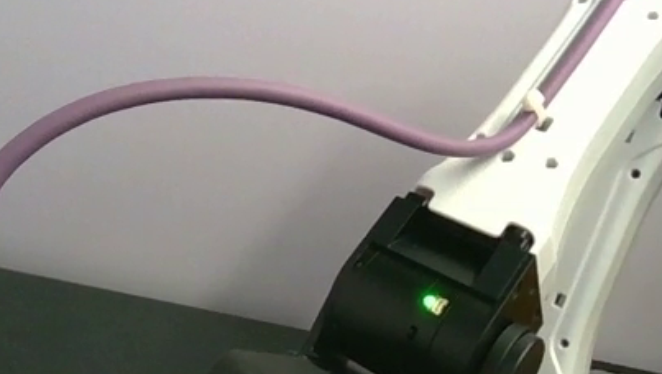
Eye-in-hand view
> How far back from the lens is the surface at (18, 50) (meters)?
Roughly 0.763m.
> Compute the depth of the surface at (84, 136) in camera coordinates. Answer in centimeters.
Roughly 77.4cm.
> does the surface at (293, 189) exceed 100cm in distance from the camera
No.
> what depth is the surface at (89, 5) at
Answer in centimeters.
Roughly 74.2cm.
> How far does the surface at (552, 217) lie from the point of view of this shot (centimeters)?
Roughly 27.7cm.
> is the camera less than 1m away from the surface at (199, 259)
Yes.
